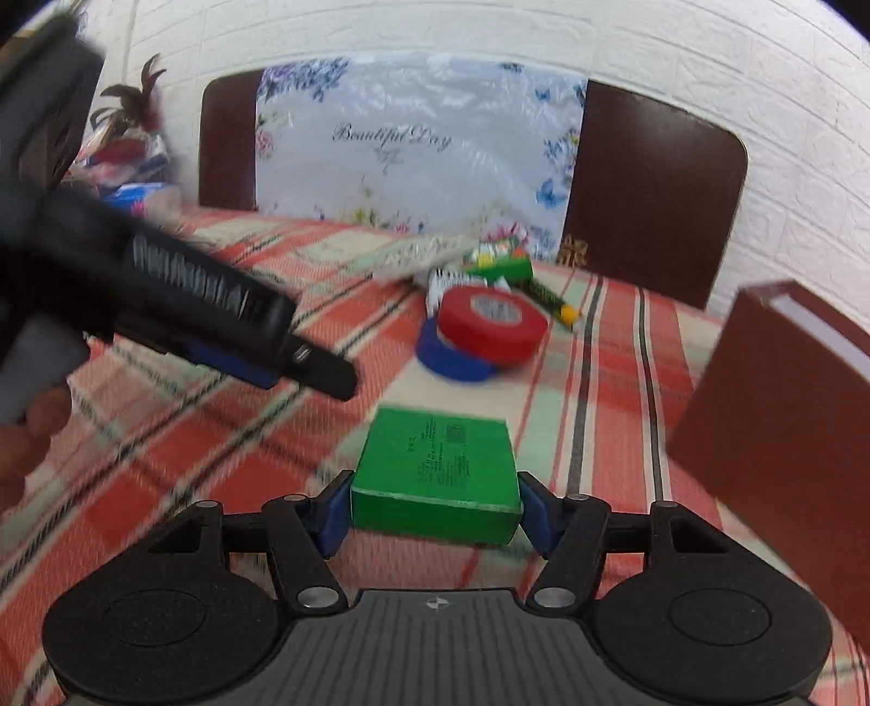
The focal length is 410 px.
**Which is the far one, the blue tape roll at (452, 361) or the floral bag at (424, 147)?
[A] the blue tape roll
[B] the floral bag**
[B]

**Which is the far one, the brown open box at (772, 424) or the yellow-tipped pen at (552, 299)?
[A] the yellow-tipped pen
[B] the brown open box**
[A]

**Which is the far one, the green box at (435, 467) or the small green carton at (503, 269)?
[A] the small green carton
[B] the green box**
[A]

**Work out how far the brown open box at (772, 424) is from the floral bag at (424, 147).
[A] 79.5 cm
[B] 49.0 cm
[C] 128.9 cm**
[B]

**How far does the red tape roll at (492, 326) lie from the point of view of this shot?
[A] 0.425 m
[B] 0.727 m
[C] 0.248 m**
[C]

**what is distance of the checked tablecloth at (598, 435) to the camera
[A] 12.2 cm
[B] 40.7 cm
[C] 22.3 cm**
[C]

